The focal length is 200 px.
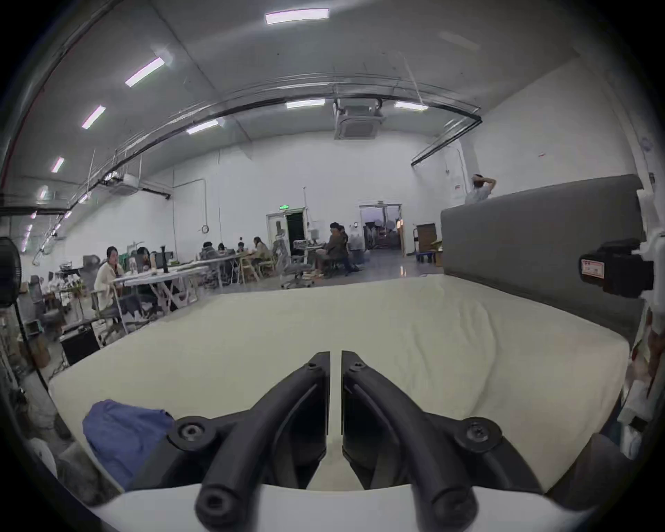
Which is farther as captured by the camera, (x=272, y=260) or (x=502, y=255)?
(x=272, y=260)

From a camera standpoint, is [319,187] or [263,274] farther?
[319,187]

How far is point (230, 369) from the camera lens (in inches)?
18.73

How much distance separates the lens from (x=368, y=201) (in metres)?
7.271

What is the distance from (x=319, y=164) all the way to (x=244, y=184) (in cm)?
303.5

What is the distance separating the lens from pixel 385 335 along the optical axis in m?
0.628

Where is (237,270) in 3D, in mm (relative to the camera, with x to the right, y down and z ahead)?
(-2562, 90, 4881)

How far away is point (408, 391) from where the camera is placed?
0.349 meters

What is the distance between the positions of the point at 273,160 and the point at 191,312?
737.3 cm

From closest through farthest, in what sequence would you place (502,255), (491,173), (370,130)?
1. (502,255)
2. (370,130)
3. (491,173)

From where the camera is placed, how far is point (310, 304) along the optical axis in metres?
1.072

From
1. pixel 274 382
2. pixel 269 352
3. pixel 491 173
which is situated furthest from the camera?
pixel 491 173

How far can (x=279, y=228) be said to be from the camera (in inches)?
279.84

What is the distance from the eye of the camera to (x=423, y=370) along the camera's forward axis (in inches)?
16.09

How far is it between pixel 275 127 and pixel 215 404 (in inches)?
319.69

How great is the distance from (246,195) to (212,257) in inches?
144.98

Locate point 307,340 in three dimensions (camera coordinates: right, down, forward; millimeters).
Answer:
(-89, 256, 654)

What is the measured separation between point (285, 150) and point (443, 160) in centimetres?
695.1

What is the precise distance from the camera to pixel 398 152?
708.2cm

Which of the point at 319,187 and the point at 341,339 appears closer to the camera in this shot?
the point at 341,339

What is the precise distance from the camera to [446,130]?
5.933 metres

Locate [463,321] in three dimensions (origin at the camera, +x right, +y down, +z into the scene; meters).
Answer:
(0.487, 0.204, 0.615)

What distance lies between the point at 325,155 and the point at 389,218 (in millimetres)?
3549
